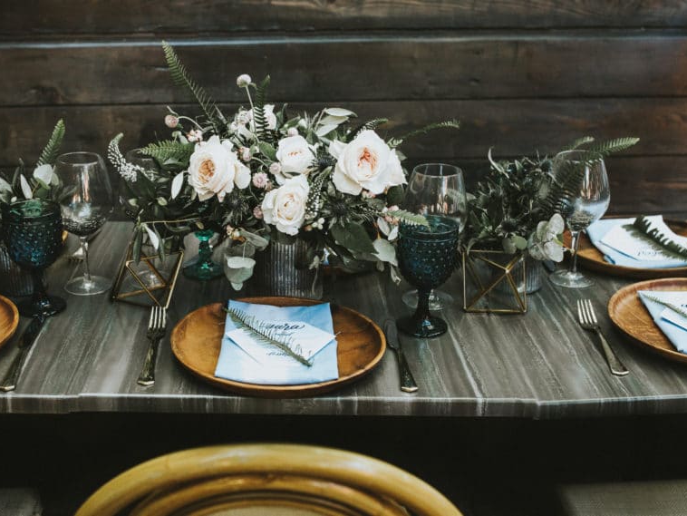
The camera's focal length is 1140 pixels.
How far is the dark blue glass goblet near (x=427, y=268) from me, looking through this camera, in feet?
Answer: 5
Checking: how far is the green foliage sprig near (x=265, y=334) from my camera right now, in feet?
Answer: 5
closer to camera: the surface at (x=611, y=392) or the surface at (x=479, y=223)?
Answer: surface at (x=611, y=392)
